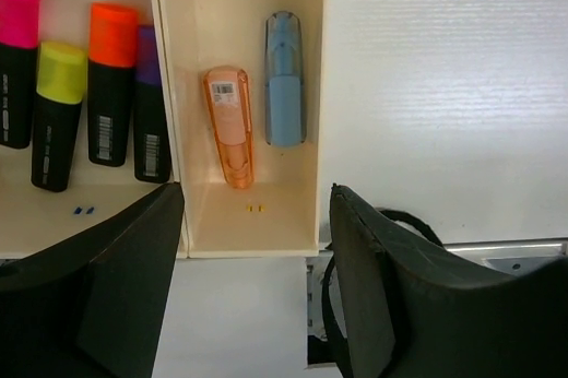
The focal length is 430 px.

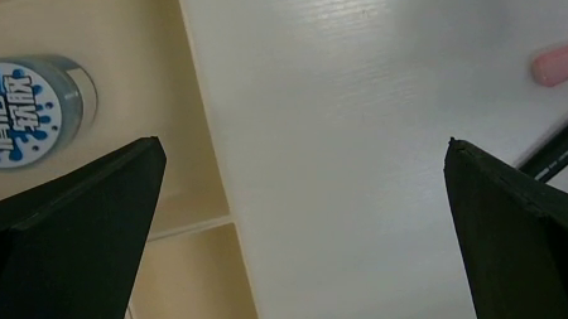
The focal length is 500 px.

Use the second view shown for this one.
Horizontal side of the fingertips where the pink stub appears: right
